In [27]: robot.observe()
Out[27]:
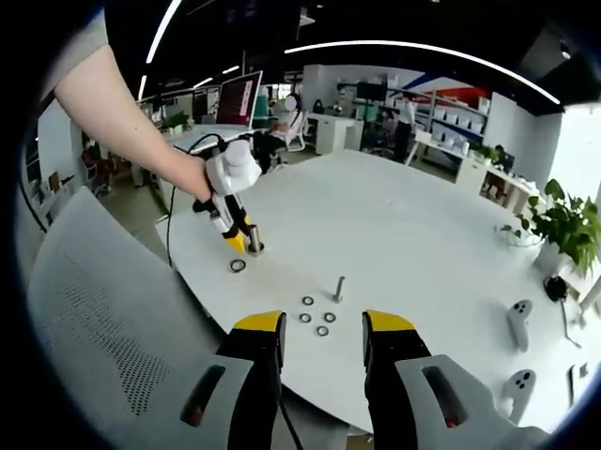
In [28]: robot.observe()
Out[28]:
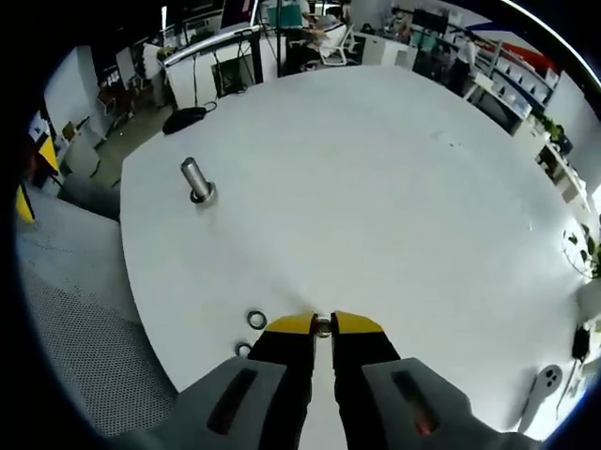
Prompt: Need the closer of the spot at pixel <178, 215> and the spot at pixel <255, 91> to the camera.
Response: the spot at pixel <178, 215>

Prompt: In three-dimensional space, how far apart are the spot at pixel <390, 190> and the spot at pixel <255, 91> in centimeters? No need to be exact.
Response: 42 centimetres

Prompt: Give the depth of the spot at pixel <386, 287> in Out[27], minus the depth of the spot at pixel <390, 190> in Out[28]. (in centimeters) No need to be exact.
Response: 10 centimetres

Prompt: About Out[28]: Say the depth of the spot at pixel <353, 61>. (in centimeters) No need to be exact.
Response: 269 centimetres

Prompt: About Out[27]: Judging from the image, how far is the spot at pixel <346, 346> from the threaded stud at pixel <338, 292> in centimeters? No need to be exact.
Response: 9 centimetres

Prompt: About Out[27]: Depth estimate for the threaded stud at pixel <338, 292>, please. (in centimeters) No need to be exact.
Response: 30 centimetres

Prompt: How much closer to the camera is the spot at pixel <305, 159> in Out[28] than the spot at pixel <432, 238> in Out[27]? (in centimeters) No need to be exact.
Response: 21 centimetres

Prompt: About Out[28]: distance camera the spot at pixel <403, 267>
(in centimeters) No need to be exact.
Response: 19 centimetres

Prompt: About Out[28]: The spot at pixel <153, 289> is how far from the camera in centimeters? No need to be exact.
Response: 17 centimetres

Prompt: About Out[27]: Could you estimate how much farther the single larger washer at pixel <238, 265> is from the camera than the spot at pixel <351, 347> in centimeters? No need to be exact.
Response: 12 centimetres

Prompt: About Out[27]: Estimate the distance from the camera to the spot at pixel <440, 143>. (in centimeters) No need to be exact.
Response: 267 centimetres

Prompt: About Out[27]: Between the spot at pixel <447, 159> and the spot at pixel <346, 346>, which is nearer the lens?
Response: the spot at pixel <346, 346>

